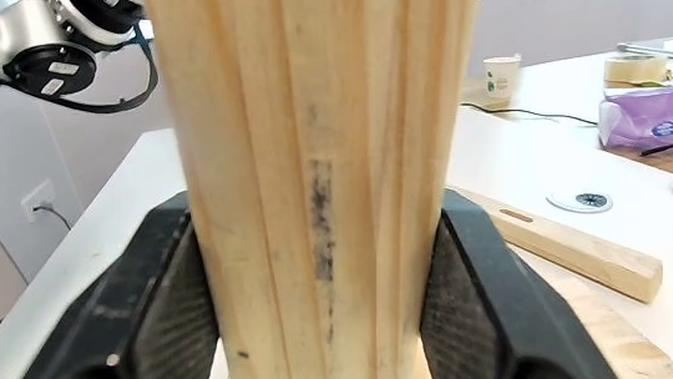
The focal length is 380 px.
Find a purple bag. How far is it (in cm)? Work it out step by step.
Position in the image: (651, 117)
Opposite edges: (650, 89), (650, 147)
Size in the image = 147 - 89 = 58 px
Actual size ≈ 8.0 cm
Depth = focal length · actual size / size in the image = 380 · 8.0 / 58 = 52.4 cm
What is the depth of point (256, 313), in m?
0.072
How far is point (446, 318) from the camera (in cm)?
6.5
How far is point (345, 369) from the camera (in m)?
0.076
